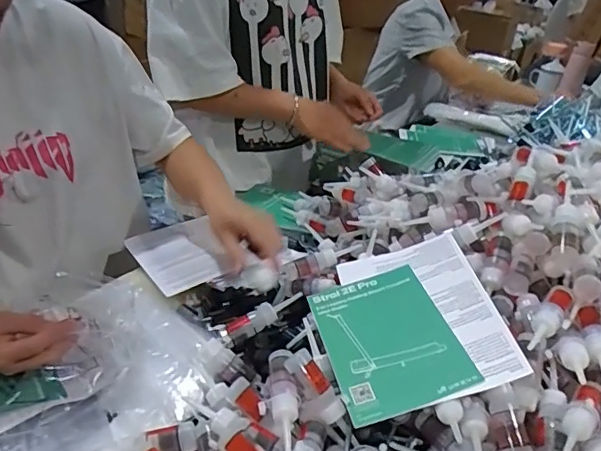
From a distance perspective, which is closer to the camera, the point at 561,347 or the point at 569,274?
the point at 561,347

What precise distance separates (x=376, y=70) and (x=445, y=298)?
1.180 metres

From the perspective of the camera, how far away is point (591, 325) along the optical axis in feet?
1.737

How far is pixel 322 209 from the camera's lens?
0.838m

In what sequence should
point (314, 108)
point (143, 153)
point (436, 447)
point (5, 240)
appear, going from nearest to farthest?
point (436, 447) < point (5, 240) < point (143, 153) < point (314, 108)

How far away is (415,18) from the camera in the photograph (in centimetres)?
148.6

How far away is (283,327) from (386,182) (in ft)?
0.901

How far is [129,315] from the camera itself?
60.4cm

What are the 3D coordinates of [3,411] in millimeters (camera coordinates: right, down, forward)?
(-288, 180, 513)

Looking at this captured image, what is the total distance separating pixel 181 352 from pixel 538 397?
1.209 ft

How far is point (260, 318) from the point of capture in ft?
2.077

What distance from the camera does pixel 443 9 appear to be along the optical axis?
1525 millimetres

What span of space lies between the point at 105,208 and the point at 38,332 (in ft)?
1.146

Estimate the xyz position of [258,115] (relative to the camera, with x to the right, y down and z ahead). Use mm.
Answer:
(-76, -201, 969)

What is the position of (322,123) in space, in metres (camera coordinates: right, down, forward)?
(0.042, -0.191, 0.994)

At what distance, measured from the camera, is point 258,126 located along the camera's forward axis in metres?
0.992

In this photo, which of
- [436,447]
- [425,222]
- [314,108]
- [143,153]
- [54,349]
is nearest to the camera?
[436,447]

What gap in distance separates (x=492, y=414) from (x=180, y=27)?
71.6 cm

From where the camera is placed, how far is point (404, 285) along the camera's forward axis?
23.29 inches

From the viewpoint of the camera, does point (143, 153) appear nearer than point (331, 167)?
Yes

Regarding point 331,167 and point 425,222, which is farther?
point 331,167

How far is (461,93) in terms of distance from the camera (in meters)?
1.548

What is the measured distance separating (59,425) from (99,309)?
0.704 ft
